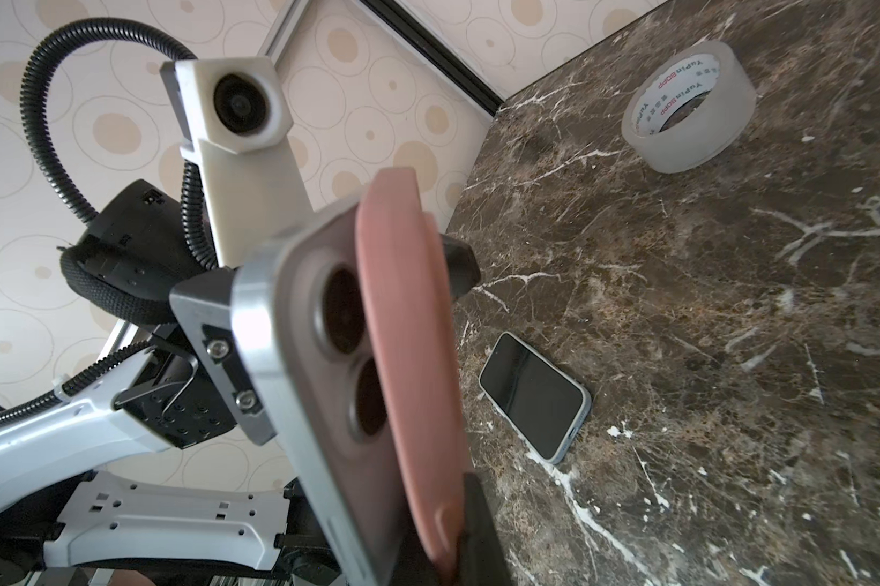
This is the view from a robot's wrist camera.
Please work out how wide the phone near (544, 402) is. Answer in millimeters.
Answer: It measures about 73 mm.
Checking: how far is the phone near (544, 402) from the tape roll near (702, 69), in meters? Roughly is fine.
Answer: I get 0.33 m.
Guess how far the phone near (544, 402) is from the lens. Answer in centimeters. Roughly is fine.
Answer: Estimated at 36 cm.
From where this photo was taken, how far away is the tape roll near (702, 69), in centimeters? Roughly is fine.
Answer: I'd say 34 cm.
